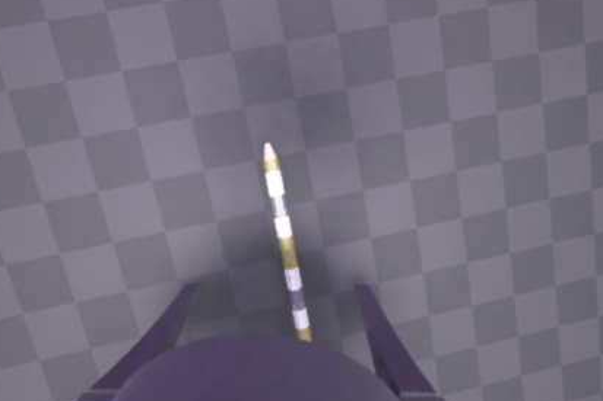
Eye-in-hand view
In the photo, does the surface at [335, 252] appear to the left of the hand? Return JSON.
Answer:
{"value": false}
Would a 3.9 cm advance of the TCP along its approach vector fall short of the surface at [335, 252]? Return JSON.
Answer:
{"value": false}
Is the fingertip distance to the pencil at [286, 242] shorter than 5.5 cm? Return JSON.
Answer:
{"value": true}
